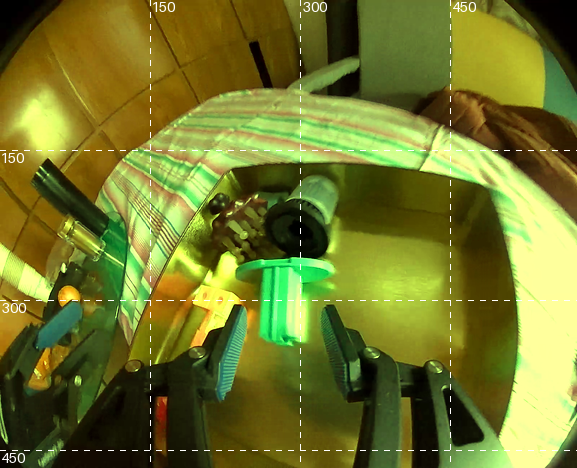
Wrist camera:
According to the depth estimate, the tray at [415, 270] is 166 millimeters from the camera.
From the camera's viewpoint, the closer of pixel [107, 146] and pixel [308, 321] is pixel [308, 321].
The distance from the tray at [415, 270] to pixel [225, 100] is 674 millimeters.
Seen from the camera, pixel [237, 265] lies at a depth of 222 millimeters.
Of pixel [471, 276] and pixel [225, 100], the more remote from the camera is pixel [225, 100].
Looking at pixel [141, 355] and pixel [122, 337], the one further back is pixel [122, 337].
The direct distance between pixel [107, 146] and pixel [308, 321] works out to 837 millimeters.
